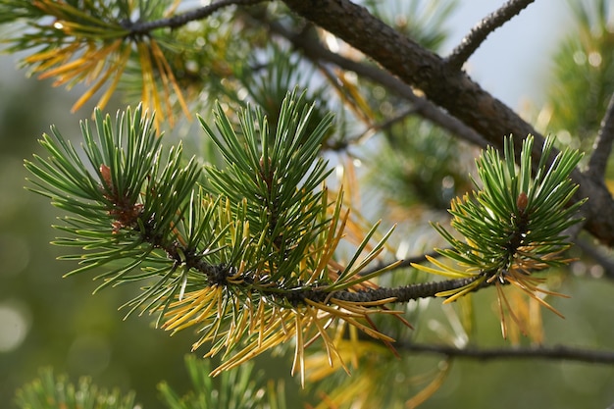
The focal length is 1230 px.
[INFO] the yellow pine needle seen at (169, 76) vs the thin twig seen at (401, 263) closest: the thin twig
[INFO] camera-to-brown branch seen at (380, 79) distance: 72 cm
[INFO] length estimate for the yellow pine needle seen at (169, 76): 5 cm
